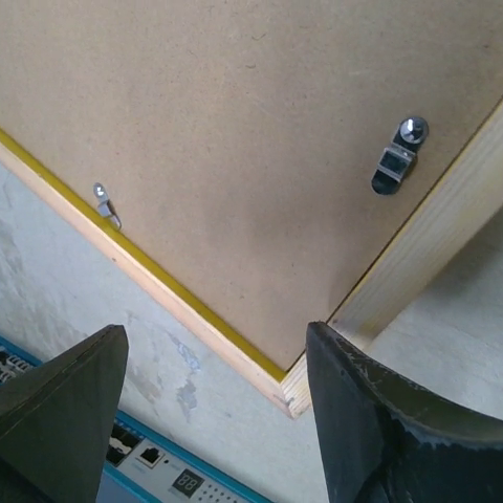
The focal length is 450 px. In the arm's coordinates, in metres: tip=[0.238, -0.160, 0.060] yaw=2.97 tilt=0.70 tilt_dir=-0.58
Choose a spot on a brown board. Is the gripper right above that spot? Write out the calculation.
Brown board: at (222, 105)
Where the gripper would land: (273, 284)
Offset right in the image ≈ -0.022 m
Offset up in the image ≈ 0.063 m
Image right, in the arm's axes = (cos(yaw), sin(yaw)) = (cos(2.97), sin(2.97)) = (-0.985, 0.171)
Image up, in the arm's axes = (-sin(yaw), cos(yaw)) = (-0.171, -0.985)
Move = offset right × image right + offset up × image up = -0.022 × (-0.985, 0.171) + 0.063 × (-0.171, -0.985) = (0.011, -0.066) m
New position = tip + move = (0.238, -0.160) + (0.011, -0.066) = (0.249, -0.226) m
Distance to move = √(0.011² + (-0.066)²) = 0.067 m
Lined up (within 0.02 m)? 0.067 ≥ 0.02, so no
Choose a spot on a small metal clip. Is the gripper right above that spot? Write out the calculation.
Small metal clip: at (105, 209)
Where the gripper would land: (273, 284)
Offset right in the image ≈ -0.090 m
Offset up in the image ≈ 0.006 m
Image right, in the arm's axes = (cos(yaw), sin(yaw)) = (cos(2.97), sin(2.97)) = (-0.985, 0.171)
Image up, in the arm's axes = (-sin(yaw), cos(yaw)) = (-0.171, -0.985)
Move = offset right × image right + offset up × image up = -0.090 × (-0.985, 0.171) + 0.006 × (-0.171, -0.985) = (0.088, -0.021) m
New position = tip + move = (0.238, -0.160) + (0.088, -0.021) = (0.326, -0.181) m
Distance to move = √(0.088² + (-0.021)²) = 0.090 m
Lined up (within 0.02 m)? 0.090 ≥ 0.02, so no
